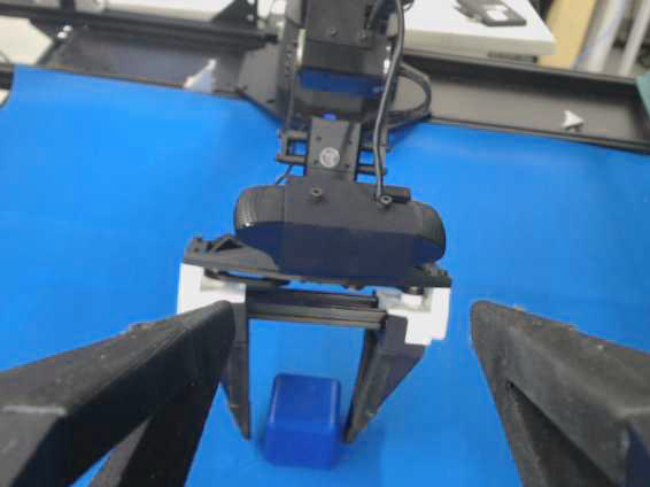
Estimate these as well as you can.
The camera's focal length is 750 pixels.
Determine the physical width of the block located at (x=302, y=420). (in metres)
0.042 m
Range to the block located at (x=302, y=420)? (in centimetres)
42.0 cm
